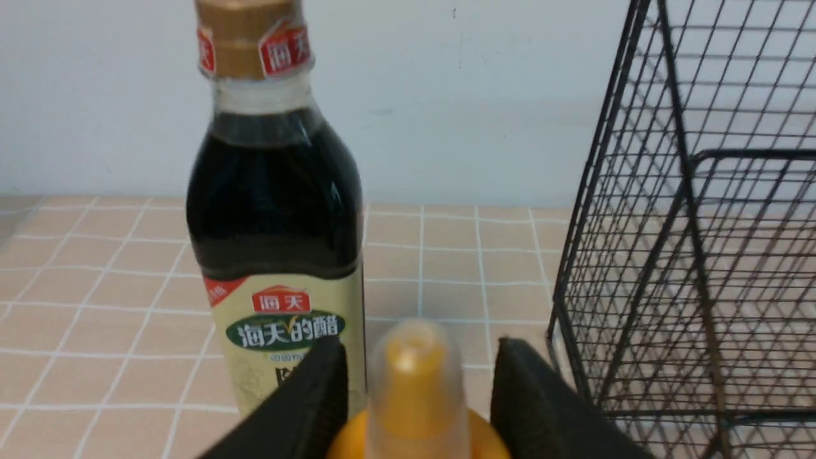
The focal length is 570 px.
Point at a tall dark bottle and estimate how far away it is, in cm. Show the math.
Pixel: (273, 192)
Edges: (186, 209), (362, 205)
Size in the image = √((362 - 186)² + (209 - 205)²) = 176 px
Actual size ≈ 6.1 cm
Depth = focal length · actual size / size in the image = 570 · 6.1 / 176 = 19.8 cm
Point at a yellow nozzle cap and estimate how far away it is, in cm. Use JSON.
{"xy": [417, 407], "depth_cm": 8.5}
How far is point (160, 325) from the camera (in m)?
0.40
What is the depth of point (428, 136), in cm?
48.2
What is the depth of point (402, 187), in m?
0.51
